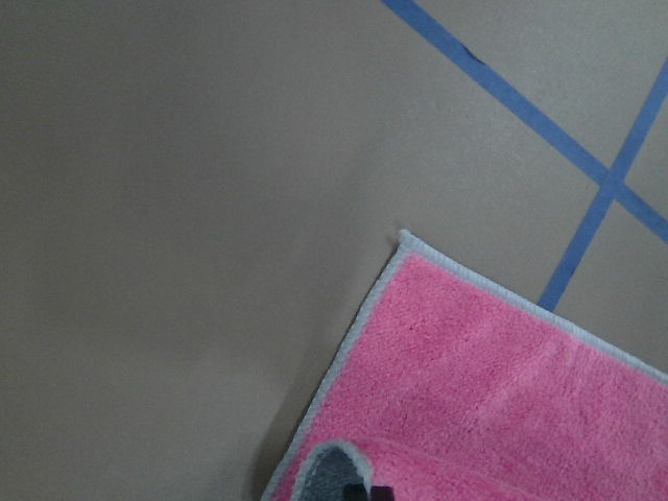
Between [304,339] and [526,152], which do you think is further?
[526,152]

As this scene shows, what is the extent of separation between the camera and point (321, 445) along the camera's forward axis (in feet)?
0.593

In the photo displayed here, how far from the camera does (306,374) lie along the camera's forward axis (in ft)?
0.677

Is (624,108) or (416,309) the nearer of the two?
(416,309)

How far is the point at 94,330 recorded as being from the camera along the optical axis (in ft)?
0.609

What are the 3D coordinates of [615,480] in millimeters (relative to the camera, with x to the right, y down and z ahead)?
(143, 116, 246)

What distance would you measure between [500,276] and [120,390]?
172 millimetres

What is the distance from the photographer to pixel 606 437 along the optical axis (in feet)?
0.804

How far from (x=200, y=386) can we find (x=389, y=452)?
3.39 inches

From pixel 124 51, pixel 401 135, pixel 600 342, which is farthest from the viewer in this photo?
pixel 600 342

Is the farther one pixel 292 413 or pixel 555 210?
pixel 555 210

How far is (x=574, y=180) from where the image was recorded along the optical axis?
238mm

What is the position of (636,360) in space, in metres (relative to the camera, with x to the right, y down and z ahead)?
(0.156, 0.056, 0.249)

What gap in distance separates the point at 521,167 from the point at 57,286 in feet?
0.676

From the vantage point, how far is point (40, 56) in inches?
7.08

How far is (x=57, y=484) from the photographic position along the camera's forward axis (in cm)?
18.3

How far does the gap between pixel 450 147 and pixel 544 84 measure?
0.196 ft

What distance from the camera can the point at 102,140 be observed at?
18.6cm

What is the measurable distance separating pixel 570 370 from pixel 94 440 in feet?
0.706

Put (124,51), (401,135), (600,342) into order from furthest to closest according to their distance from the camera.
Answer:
(600,342) → (401,135) → (124,51)

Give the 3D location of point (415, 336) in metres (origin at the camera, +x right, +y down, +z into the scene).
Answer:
(0.037, 0.038, 0.217)

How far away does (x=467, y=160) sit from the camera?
0.733 feet
